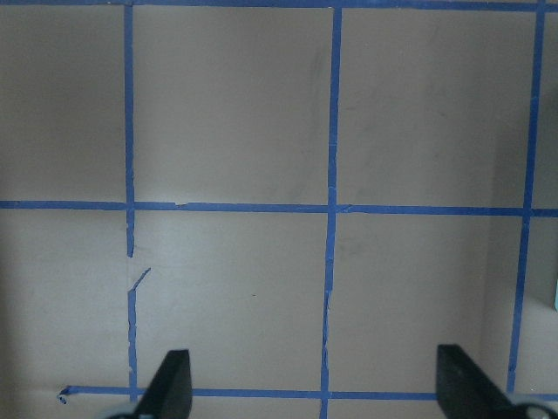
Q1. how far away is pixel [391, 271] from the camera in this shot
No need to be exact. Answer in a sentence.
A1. The estimated depth of pixel [391, 271] from the camera is 50cm.

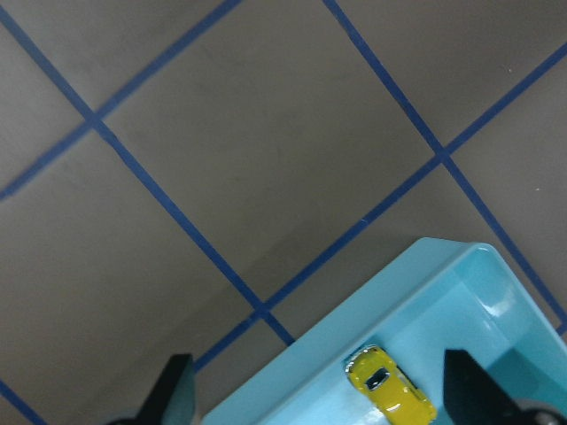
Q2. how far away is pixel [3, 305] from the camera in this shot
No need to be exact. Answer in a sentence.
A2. The estimated depth of pixel [3, 305] from the camera is 39cm.

